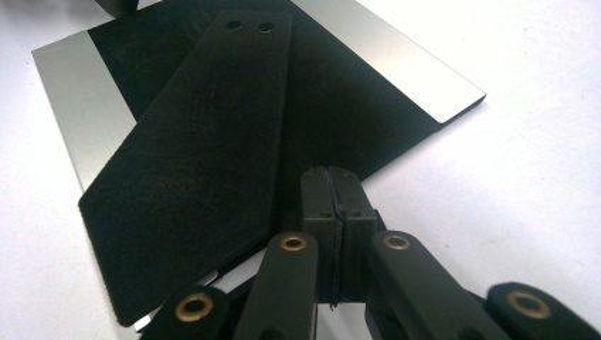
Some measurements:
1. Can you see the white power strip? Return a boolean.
false
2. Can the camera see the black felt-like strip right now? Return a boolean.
true
